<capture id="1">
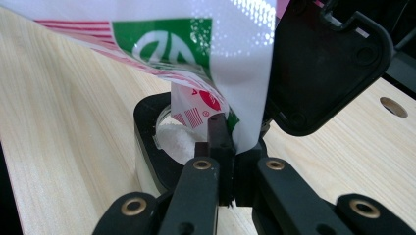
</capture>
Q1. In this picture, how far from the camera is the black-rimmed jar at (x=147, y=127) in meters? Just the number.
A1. 0.129

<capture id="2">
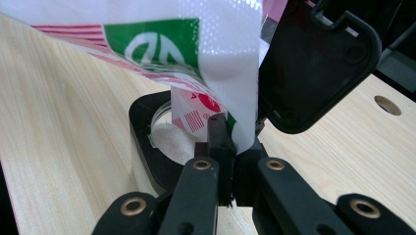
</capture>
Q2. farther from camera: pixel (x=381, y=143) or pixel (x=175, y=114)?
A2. pixel (x=381, y=143)

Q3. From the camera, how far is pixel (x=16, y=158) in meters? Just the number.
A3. 0.177

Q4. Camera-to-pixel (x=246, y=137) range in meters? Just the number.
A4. 0.077

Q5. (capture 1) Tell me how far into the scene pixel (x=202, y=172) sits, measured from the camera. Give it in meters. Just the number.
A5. 0.068

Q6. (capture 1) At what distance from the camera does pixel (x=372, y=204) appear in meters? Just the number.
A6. 0.057

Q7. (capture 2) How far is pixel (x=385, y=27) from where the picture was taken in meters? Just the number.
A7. 1.508

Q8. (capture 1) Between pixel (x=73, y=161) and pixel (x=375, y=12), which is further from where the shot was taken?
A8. pixel (x=375, y=12)

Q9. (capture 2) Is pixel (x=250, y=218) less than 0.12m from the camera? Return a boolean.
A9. false

